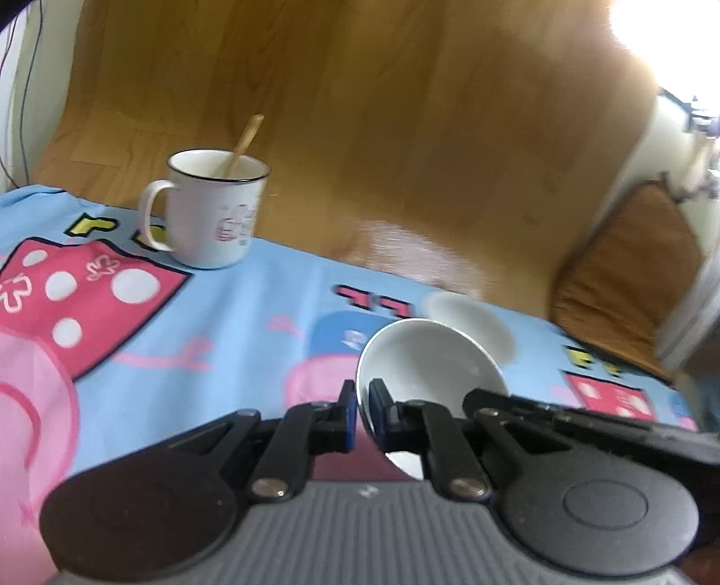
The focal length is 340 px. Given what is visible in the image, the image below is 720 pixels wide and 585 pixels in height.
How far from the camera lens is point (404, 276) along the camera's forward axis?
0.388 metres

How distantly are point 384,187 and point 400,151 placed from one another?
0.048m

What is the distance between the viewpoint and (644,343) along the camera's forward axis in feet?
1.714

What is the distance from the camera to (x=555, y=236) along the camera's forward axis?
0.422 m

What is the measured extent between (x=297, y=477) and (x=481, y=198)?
0.399 m

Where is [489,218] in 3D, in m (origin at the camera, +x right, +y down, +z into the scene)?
(0.157, -0.119, 0.404)

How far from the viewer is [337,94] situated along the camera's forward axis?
0.302 metres

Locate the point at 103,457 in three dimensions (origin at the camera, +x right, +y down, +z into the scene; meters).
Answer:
(-0.136, 0.076, 0.118)

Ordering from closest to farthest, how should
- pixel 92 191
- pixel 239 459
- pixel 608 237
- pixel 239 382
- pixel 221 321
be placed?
pixel 239 459
pixel 239 382
pixel 221 321
pixel 92 191
pixel 608 237

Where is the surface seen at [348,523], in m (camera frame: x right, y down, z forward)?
(-0.004, 0.037, 0.049)

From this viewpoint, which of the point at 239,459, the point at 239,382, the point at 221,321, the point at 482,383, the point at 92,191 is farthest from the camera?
the point at 92,191

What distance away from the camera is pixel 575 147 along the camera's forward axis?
0.332 metres

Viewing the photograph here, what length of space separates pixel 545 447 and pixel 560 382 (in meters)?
0.301

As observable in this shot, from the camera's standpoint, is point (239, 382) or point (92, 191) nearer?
point (239, 382)

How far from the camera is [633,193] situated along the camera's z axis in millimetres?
355

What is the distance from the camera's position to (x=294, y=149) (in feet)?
1.107

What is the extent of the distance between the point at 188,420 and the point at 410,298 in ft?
0.798

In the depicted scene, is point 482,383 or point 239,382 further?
point 239,382

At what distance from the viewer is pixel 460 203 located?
1.280 ft

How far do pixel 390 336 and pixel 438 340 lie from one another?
0.028 meters

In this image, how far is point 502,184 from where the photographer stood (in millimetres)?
374

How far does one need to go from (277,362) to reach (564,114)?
16.32 inches
